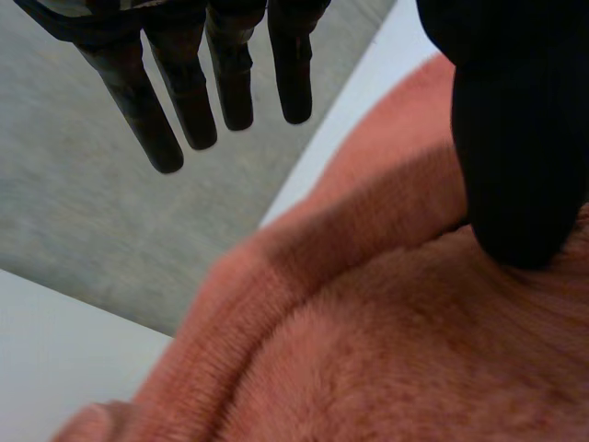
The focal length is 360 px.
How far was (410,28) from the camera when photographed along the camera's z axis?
439 mm

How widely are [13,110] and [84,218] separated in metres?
0.14

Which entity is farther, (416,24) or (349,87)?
(349,87)

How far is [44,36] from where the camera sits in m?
0.41

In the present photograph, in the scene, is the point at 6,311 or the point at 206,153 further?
the point at 206,153

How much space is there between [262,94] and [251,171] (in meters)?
0.11

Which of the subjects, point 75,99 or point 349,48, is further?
point 349,48

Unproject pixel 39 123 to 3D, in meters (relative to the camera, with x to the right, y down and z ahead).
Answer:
(-0.307, -0.120, 0.429)

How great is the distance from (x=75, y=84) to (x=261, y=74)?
0.766ft

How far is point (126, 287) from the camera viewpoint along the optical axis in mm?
500

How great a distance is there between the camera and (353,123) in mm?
436

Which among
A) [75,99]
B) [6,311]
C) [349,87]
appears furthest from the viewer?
[349,87]

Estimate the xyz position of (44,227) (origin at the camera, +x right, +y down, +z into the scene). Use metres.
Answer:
(-0.317, 0.005, 0.452)

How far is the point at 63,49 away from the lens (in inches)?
16.64

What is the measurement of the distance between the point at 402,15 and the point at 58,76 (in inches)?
17.65

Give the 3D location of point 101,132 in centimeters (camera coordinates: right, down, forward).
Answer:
(-24.5, -11.6, 45.3)

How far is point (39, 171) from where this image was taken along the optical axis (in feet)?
1.44

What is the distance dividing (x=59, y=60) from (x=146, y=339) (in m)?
0.36

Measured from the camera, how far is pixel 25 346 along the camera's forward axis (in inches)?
13.28

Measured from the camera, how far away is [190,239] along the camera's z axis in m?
0.52

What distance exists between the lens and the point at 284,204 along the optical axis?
0.50 m

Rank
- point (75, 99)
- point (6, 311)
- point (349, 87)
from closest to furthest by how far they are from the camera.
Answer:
1. point (6, 311)
2. point (75, 99)
3. point (349, 87)

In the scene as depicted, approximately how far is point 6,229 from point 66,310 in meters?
0.13
